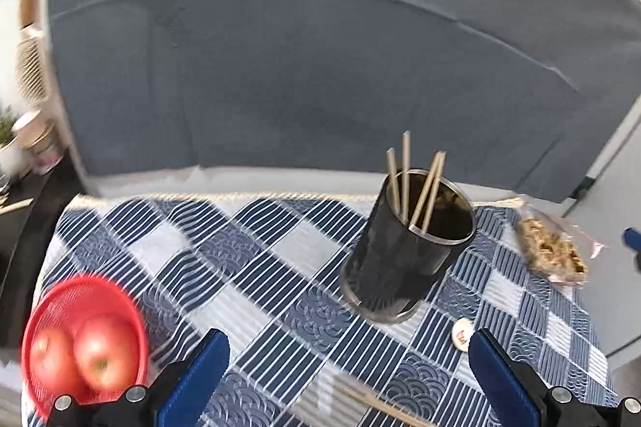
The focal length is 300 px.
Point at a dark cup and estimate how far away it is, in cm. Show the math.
Location: (395, 264)
Edge pixels: (364, 228), (447, 269)
Span in the image = sqrt((447 - 364)**2 + (269 - 228)**2) = 93 px
Real span ~ 9.3 cm
Distance = focal length * real span / span in the image = 300 * 9.3 / 93 = 30.0 cm
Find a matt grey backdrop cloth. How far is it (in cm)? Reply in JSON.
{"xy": [206, 50], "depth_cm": 28.7}
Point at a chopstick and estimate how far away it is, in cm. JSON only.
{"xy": [368, 399], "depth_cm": 30.4}
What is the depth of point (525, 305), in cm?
44.9
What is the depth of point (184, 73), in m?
0.305
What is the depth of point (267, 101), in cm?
37.5
